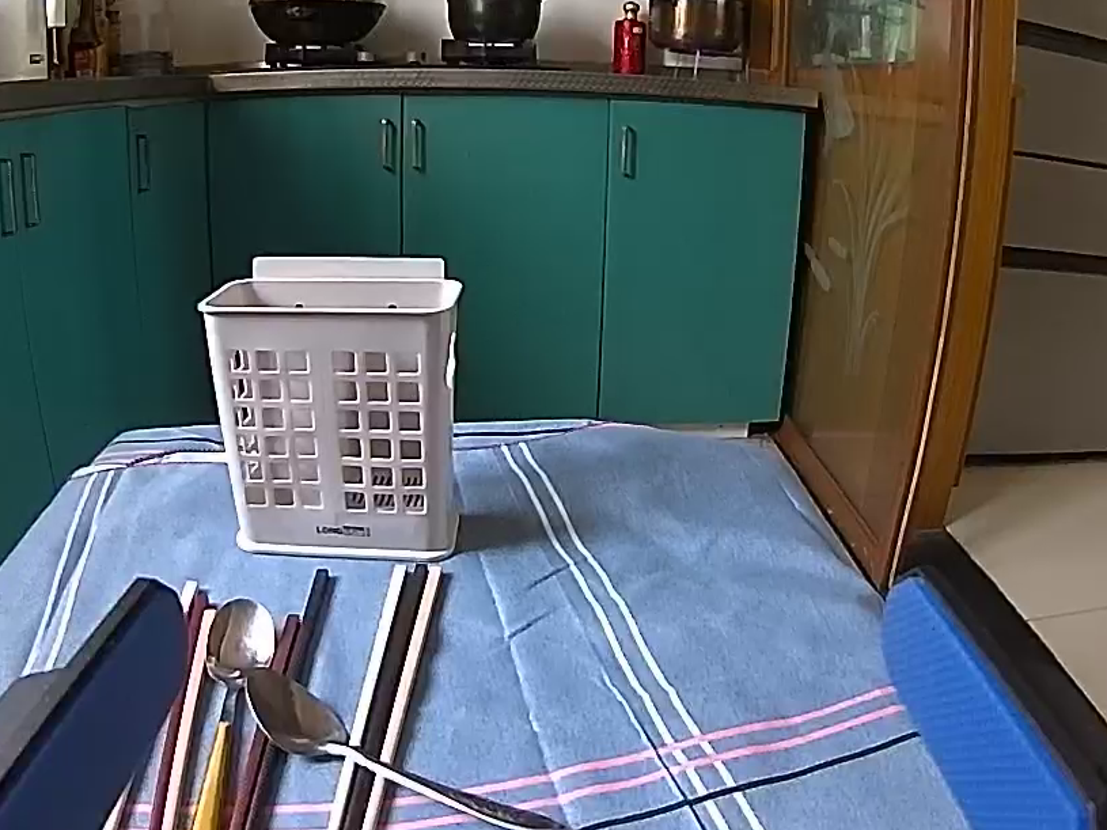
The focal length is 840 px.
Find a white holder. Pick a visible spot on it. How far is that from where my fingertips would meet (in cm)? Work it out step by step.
Where the fingertips would meet: at (548, 575), depth ≈ 12.9 cm
White holder: at (342, 440), depth ≈ 47.1 cm
Forward = object depth - fingertip depth = 47.1 - 12.9 = 34.2 cm
Right of the fingertips ≈ -11.5 cm
Down from the fingertips ≈ 1.9 cm
Straight-line distance = √(forward² + right² + down²) = √(34.2² + (-11.5)² + 1.9²) = 36.1 cm
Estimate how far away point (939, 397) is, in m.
1.224
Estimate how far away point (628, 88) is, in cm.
164.8
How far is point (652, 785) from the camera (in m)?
0.324
